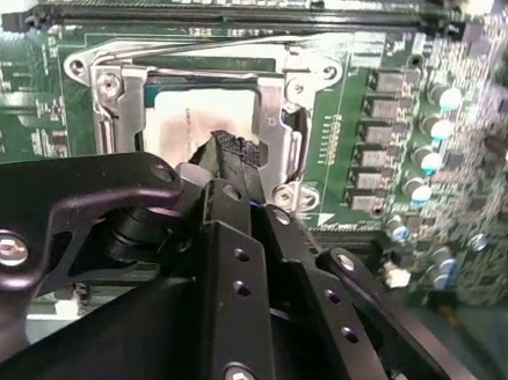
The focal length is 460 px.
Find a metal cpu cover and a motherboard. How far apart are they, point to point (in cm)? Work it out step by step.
Metal cpu cover: pixel (152, 108), depth ≈ 17.2 cm
Motherboard: pixel (381, 46), depth ≈ 16.8 cm
Gap across the image ≈ 8.7 cm
Depth gap = 17.2 − 16.8 = 0.4 cm
Straight-line distance = √(gap across the image² + depth gap²) = √(8.7² + 0.4²) = 8.7 cm
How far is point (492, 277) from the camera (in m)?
0.22
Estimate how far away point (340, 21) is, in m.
0.16
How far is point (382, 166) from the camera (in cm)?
18.9
